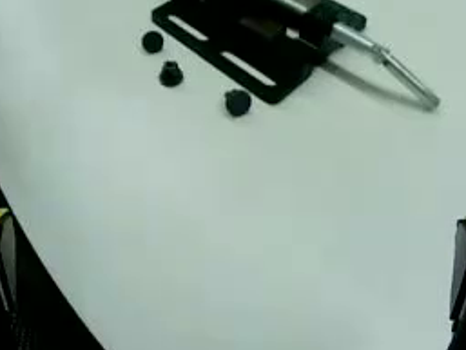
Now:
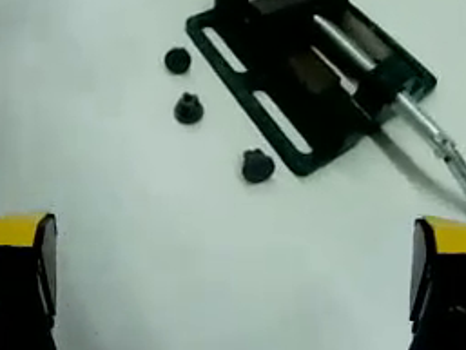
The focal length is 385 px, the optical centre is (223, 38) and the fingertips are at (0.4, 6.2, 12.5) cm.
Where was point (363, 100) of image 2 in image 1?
[307, 36]
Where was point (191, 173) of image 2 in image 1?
[184, 119]
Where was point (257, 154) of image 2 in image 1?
[235, 93]
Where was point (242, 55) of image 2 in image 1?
[202, 29]
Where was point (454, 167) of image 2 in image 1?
[392, 69]
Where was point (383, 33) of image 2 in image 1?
out of view
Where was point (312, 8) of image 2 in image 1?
out of view
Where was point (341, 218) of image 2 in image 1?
[314, 128]
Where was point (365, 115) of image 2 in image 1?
[311, 46]
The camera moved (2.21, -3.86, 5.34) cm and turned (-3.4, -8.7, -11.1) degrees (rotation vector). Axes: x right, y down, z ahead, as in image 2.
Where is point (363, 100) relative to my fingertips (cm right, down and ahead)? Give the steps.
In image 1: (307, 36)
Lens distortion: small
Corrected for the turn = (307, 36) rotated by (3.4, 8.7, 11.1) degrees = (372, 35)
Disparity in y = 35 - 100 = -65 px
Pixels from centre = 35 - 38 = -3 px
Depth = (focal length · move down - pixels from centre · move ahead) / disparity = (385 · (-3.86) - (-3) · 5.34) / (-65) = (-1486.1 - (-16.02)) / (-65) = -1470.08 / (-65) = 22.6 cm
Right of the camera ≈ 8.7 cm
Down from the camera ≈ 3.9 cm
From the fingertips = (right, down, depth) - fingertips = (8.7, 3.9, 22.6) - (0.4, 6.2, 12.5) = (8.3, -2.3, 10.1) cm
Between the fingers? no
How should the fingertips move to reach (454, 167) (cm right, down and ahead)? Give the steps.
In image 1: (392, 69)
Lens distortion: too large to triangulate
Depth ≈ 18.3 cm
Right of the camera ≈ 13.2 cm
Down from the camera ≈ 7.4 cm
From the fingertips = (right, down, depth) - fingertips = (13.2, 7.4, 18.3) - (0.4, 6.2, 12.5) = (12.8, 1.2, 5.8) cm
Between the fingers? no
